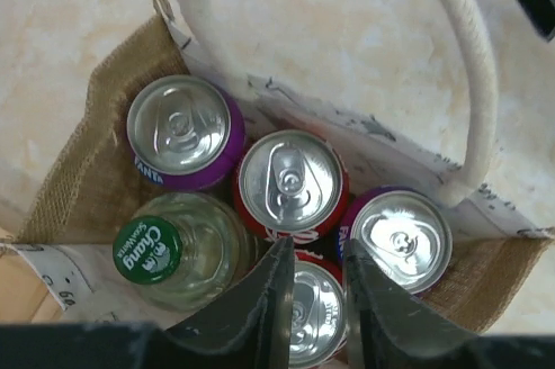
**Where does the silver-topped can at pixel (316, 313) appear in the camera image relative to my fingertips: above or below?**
below

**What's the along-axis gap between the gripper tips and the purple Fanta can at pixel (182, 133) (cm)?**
9.0cm

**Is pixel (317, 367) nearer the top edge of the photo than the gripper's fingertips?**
no

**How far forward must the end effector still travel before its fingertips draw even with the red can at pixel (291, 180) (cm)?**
7.1cm

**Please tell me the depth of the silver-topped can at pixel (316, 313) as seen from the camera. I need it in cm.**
21.9cm

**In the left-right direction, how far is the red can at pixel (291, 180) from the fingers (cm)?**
left by 1.5cm

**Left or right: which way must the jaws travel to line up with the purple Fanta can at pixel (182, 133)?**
left

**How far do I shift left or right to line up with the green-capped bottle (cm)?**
left by 6.4cm

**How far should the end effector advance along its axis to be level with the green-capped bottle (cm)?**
0.9cm

